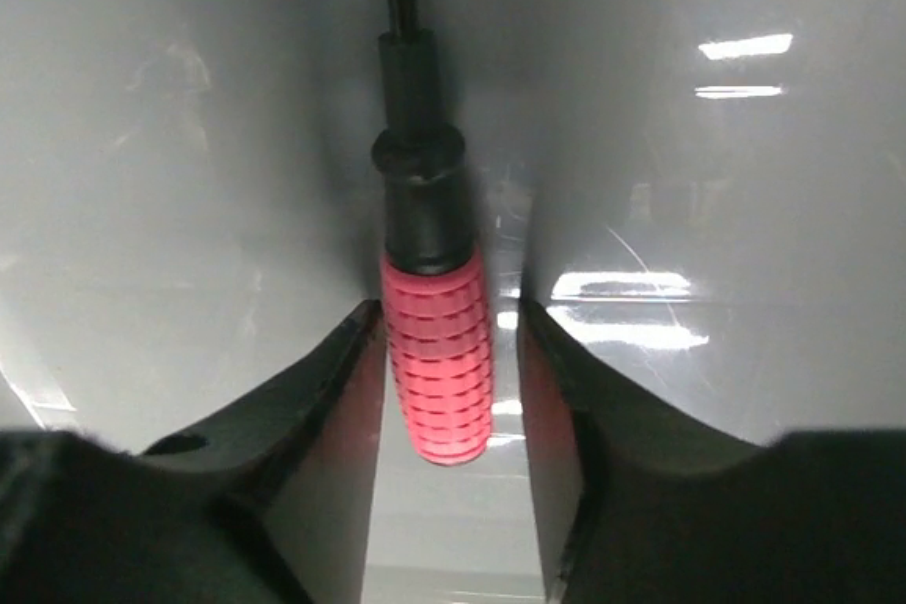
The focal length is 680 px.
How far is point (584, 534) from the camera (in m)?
0.073
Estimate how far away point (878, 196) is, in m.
0.128
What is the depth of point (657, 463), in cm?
6.2
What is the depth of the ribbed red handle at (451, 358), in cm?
13.9
